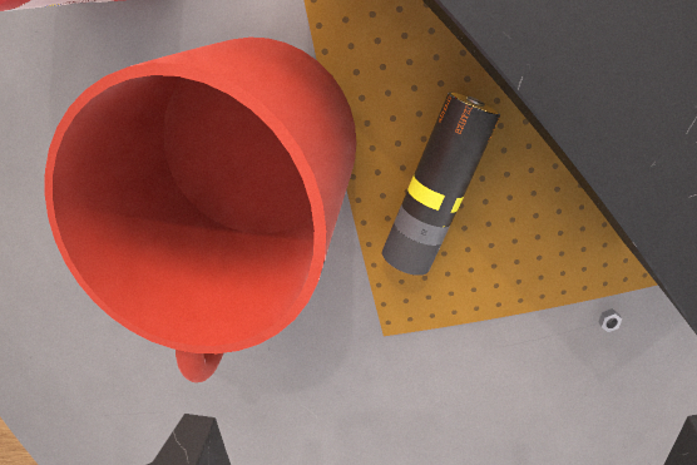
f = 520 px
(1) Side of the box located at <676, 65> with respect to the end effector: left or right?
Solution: right
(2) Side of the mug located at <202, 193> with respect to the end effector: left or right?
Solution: left
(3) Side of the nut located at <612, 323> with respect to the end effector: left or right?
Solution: right
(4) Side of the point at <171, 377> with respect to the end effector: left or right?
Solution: left
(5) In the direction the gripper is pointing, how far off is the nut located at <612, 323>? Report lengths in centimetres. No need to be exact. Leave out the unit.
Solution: 13
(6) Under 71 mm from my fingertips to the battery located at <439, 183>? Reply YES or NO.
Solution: NO
